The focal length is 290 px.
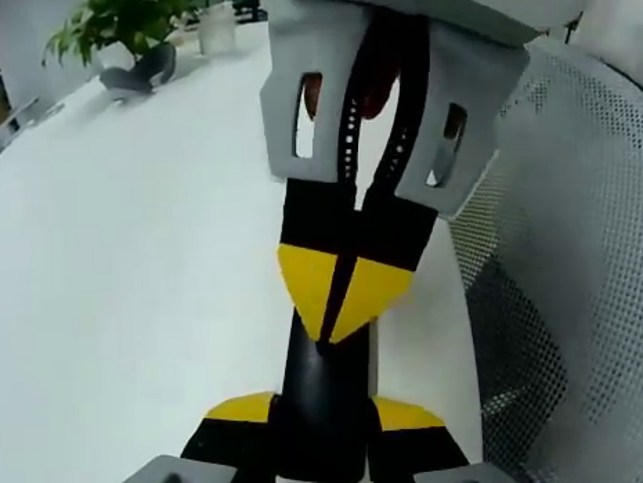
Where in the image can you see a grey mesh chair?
(617, 284)

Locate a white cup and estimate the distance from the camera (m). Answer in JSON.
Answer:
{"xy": [215, 29], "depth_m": 0.499}

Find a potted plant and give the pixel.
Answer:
(125, 20)

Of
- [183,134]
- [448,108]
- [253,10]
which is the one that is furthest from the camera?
[253,10]

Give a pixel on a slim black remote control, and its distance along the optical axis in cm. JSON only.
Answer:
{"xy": [320, 371], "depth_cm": 12.6}

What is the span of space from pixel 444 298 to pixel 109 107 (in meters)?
0.650

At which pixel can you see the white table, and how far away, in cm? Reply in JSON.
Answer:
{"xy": [105, 284], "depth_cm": 16.6}

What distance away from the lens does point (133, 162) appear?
269 millimetres

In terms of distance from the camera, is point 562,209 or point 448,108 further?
point 562,209

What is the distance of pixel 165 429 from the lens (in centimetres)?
11.0

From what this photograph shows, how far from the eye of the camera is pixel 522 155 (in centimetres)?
19.9

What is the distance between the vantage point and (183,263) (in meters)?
0.179

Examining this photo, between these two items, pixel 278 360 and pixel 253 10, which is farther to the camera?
pixel 253 10

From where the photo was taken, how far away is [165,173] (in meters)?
0.249

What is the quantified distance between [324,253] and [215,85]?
1.477 ft

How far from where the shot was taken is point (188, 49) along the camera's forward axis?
683 mm

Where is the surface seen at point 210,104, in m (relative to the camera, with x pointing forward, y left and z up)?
(0.359, 0.156, 0.193)

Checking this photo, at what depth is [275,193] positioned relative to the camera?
222 millimetres

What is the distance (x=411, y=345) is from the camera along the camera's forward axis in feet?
0.464

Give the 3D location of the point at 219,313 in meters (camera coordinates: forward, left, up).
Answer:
(0.155, 0.058, -0.040)

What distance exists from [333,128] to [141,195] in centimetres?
21.8

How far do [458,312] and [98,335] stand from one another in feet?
0.734
